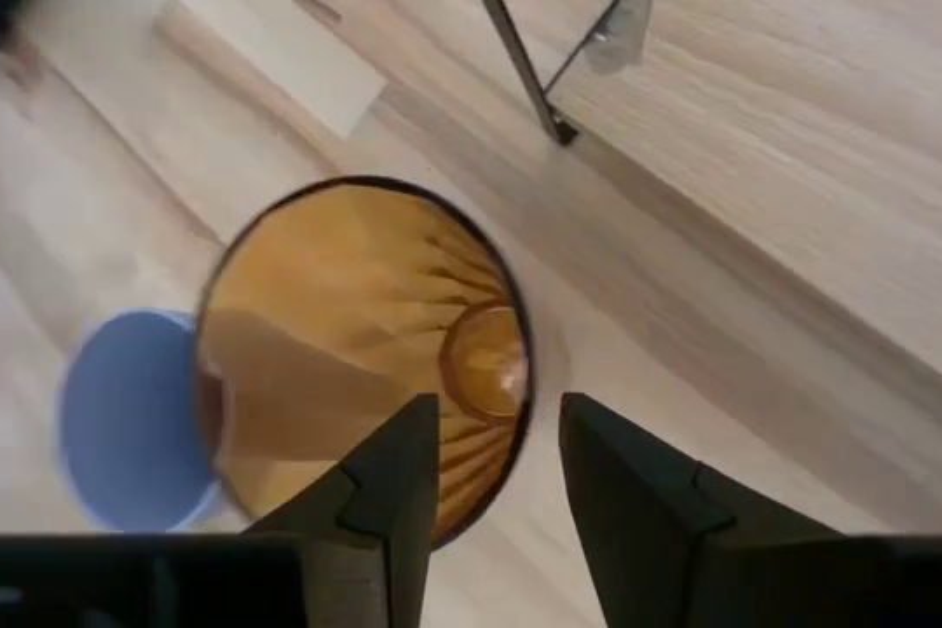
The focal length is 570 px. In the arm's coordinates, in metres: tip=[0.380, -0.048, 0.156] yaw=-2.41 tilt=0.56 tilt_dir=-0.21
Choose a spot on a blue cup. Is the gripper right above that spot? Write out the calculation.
Blue cup: at (138, 471)
Where the gripper would land: (600, 386)
Error right in the image ≈ -0.156 m
Error up in the image ≈ -0.030 m
Image right, in the arm's axes = (cos(yaw), sin(yaw)) = (cos(-2.41), sin(-2.41)) = (-0.744, -0.668)
Image up, in the arm's axes = (-sin(yaw), cos(yaw)) = (0.668, -0.744)
Move = error right × image right + error up × image up = -0.156 × (-0.744, -0.668) + (-0.030) × (0.668, -0.744) = (0.096, 0.127) m
Goal = tip + move = (0.380, -0.048) + (0.096, 0.127) = (0.476, 0.079) m
Distance to move = √(0.096² + 0.127²) = 0.159 m
Lined up (within 0.02 m)? 0.159 ≥ 0.02, so no
